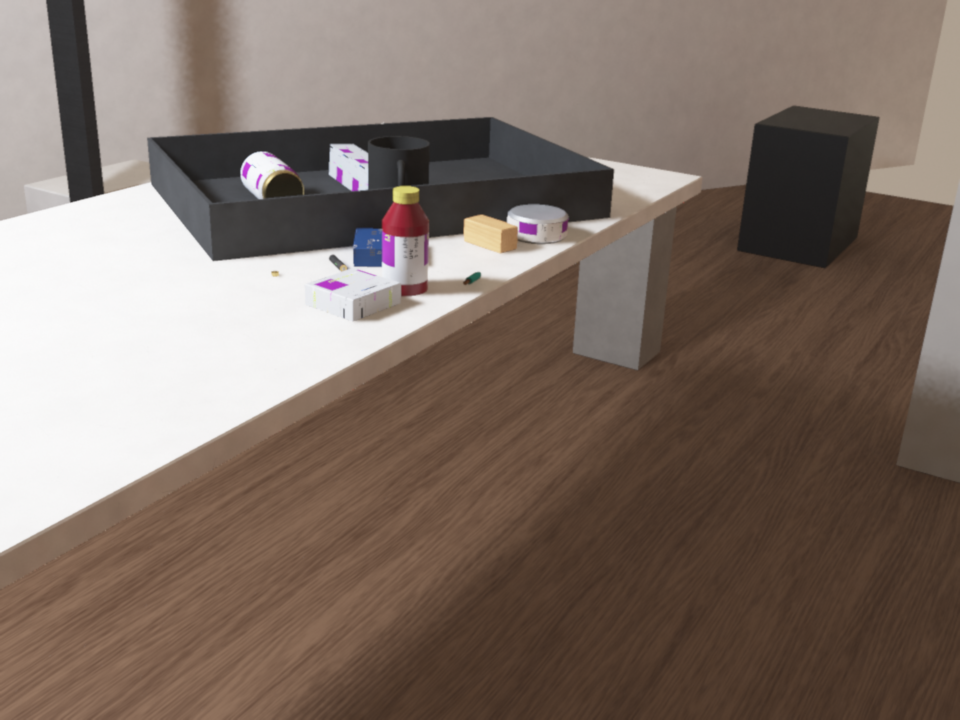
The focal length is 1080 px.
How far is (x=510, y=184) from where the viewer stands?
1525 mm

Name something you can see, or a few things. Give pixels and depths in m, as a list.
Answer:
- can [539, 223]: 1.475 m
- block [490, 234]: 1.447 m

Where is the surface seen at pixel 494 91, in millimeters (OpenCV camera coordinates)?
(63, -1170, 4694)

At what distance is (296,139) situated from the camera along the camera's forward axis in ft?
5.805

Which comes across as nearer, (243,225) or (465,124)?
(243,225)

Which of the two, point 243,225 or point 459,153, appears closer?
point 243,225

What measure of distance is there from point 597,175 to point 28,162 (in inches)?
116.28

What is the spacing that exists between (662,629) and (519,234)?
3.482 feet

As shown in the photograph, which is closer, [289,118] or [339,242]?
[339,242]

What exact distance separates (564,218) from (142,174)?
2.428m

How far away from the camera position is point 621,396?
3.204m

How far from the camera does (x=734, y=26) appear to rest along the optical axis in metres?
5.195

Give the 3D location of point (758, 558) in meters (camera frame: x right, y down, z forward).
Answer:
(0.633, 0.451, 2.448)

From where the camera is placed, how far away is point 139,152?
4.060 meters

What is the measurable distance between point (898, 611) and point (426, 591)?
1002 mm

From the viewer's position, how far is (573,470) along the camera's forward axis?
109.68 inches

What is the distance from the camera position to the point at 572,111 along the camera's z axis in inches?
194.00

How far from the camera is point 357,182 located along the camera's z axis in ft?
5.458
